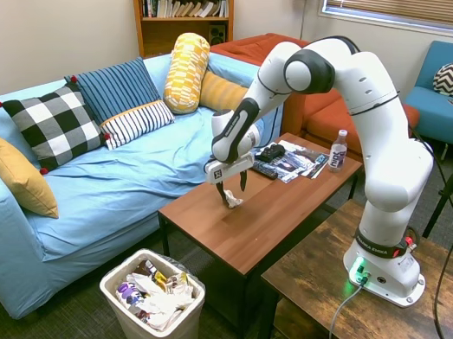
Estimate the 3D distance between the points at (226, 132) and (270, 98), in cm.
17.6
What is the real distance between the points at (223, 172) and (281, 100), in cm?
39.5
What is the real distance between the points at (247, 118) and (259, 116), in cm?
3.5
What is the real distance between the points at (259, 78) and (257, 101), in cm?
6.3
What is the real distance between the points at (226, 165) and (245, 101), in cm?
34.6
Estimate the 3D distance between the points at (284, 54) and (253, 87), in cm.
13.4
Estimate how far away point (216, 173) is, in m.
1.24
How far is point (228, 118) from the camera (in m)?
1.14
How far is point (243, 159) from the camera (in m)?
1.29
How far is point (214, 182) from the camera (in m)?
1.25
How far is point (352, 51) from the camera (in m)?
0.83
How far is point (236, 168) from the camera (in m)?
1.28
